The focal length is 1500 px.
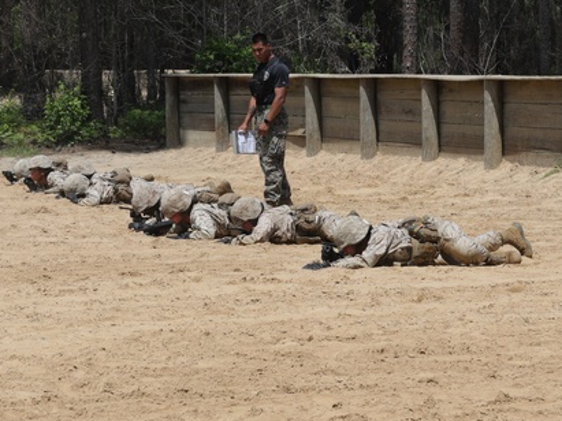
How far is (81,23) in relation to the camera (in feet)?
103

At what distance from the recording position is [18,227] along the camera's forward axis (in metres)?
15.2

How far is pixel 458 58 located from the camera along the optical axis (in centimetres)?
3209

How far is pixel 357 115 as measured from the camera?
2213 cm

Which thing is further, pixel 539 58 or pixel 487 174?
pixel 539 58

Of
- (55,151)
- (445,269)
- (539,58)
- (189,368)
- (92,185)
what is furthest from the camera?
(539,58)

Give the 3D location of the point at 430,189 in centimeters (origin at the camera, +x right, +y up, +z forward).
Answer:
(186, 27, 1878)

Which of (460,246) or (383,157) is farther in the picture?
(383,157)

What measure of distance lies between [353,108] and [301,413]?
1486 centimetres

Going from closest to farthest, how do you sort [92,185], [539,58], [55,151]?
[92,185], [55,151], [539,58]

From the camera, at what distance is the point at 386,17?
113 ft

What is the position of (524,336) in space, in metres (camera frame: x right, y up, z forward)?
(1.50, -0.78, 9.34)

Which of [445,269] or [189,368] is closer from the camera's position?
[189,368]

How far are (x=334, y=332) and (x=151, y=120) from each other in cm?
1949

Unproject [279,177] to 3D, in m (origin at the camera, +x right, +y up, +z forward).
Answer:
(-0.01, 0.35, 15.49)

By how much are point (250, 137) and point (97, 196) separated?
2.71 meters

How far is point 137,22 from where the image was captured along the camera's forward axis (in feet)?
112

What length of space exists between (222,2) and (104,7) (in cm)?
716

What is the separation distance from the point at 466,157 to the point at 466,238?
782cm

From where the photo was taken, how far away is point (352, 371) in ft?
27.9

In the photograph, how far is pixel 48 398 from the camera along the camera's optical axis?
7.93 meters

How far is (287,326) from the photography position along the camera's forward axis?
9.82m

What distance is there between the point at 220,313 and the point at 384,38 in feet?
81.0
